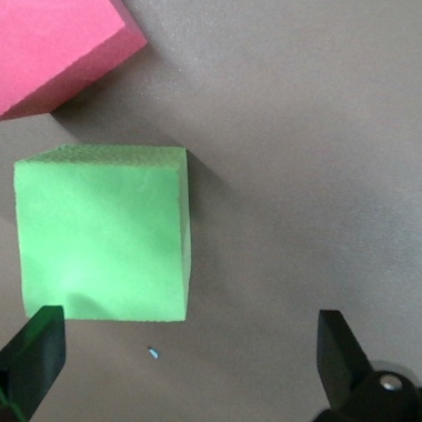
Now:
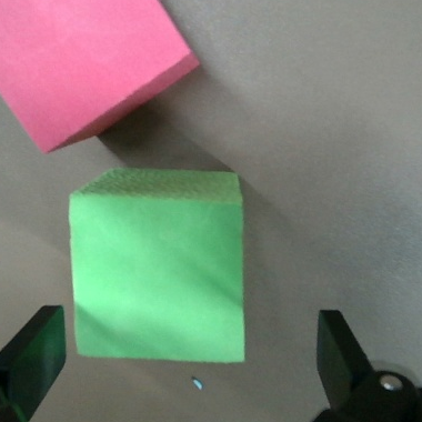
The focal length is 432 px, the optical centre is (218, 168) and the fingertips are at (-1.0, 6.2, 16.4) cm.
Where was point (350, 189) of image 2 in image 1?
[295, 163]
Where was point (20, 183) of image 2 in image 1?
out of view
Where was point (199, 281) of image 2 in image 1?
[139, 244]
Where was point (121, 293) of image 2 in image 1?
[66, 256]
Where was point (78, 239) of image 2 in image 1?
[23, 205]
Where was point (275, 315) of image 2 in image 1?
[227, 286]
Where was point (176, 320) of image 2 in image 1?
[119, 281]
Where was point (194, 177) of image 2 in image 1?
[142, 150]
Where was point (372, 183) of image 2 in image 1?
[315, 157]
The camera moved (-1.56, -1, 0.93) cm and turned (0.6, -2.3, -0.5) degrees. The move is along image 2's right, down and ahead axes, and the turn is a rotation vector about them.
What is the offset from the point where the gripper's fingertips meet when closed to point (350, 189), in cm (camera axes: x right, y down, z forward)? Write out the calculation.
Same point in image 1: (295, 163)
Lens distortion: small
With the camera's turn undone = (295, 163) rotated by (-0.6, 2.3, 0.5) degrees = (313, 168)
Parallax in x = 313 - 350 = -37 px
Pixels from centre = 313 - 218 = 95 px
Depth = (focal length × move right - pixels from centre × move ahead) / parallax = (432 × (-1.56) - 95 × 0.93) / (-37) = (-673.92 - 88.35) / (-37) = -762.27 / (-37) = 20.6 cm
Right of the camera = (x - centre x) × depth / focal length = (350 - 218) × 20.6 / 432 = 6.3 cm
Down from the camera = (y - centre y) × depth / focal length = (189 - 168) × 20.6 / 432 = 1.0 cm
Offset = (right, down, depth) - fingertips = (6.3, 1.0, 20.6) - (-1.0, 6.2, 16.4) = (7.3, -5.2, 4.2) cm
Would the fingertips close on that exact spot? no
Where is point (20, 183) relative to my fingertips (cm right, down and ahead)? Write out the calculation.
Same point in image 1: out of view, so can't triangulate
Depth ≈ 20.6 cm
Right of the camera = (x - centre x) × depth / focal length = (20 - 218) × 20.6 / 432 = -9.4 cm
Down from the camera = (y - centre y) × depth / focal length = (183 - 168) × 20.6 / 432 = 0.7 cm
Offset = (right, down, depth) - fingertips = (-9.4, 0.7, 20.6) - (-1.0, 6.2, 16.4) = (-8.4, -5.5, 4.2) cm
Would the fingertips close on that exact spot? no
